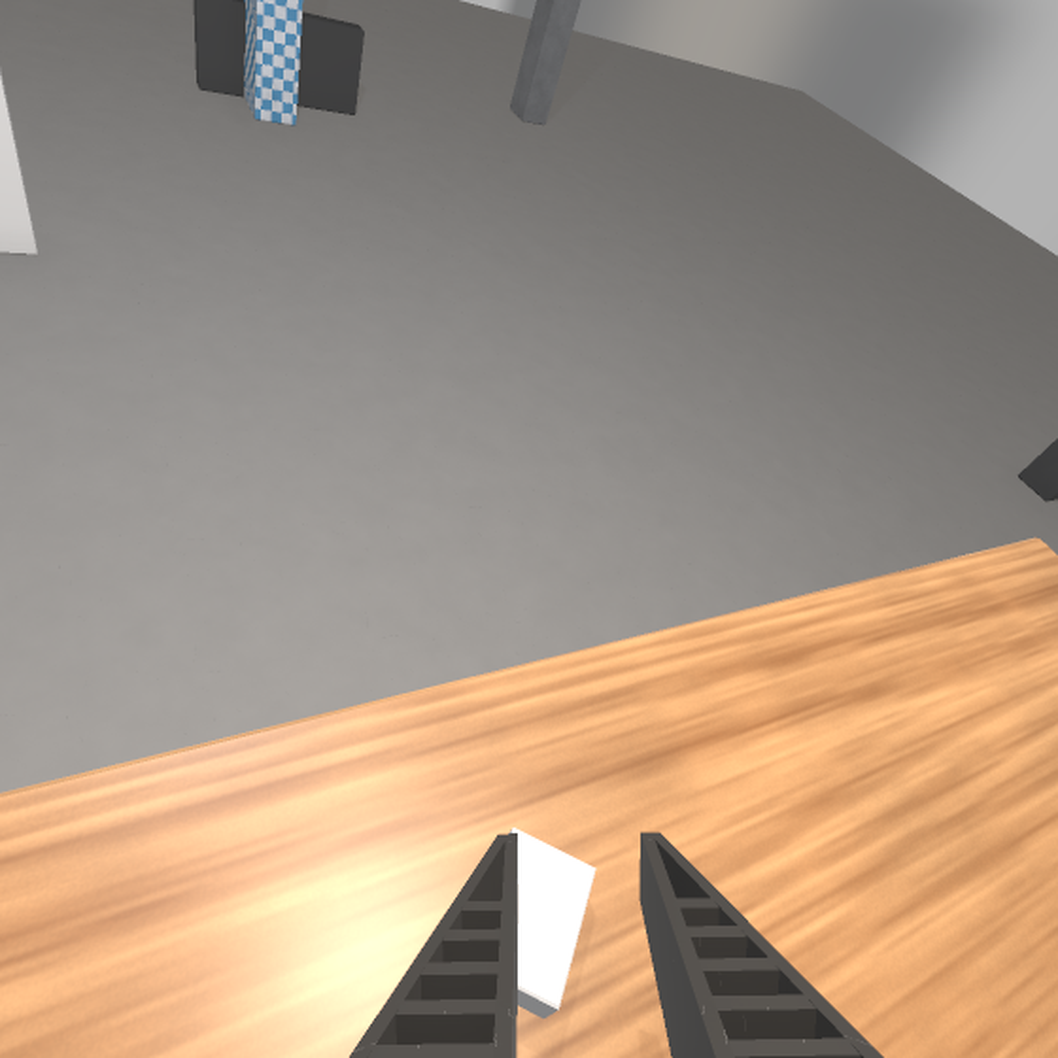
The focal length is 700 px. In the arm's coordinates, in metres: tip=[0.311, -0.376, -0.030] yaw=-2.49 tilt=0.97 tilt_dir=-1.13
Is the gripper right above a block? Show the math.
Block: at (546, 921)
Going straight down, the gripper lands at: (552, 892)
Offset right in the picture ≈ -0.001 m
Offset up in the picture ≈ -0.007 m
Picture right, in the arm's axes = (cos(yaw), sin(yaw)) = (cos(-2.49), sin(-2.49)) = (-0.795, -0.606)
Picture up, in the arm's axes = (-sin(yaw), cos(yaw)) = (0.606, -0.795)
Move = offset right × picture right + offset up × picture up = -0.001 × (-0.795, -0.606) + (-0.007) × (0.606, -0.795) = (-0.003, 0.006) m
Target = tip + move = (0.311, -0.376) + (-0.003, 0.006) = (0.308, -0.370) m
Distance to move = √((-0.003)² + 0.006²) = 0.007 m
Lined up (within 0.02 m)? 0.007 < 0.02, so yes
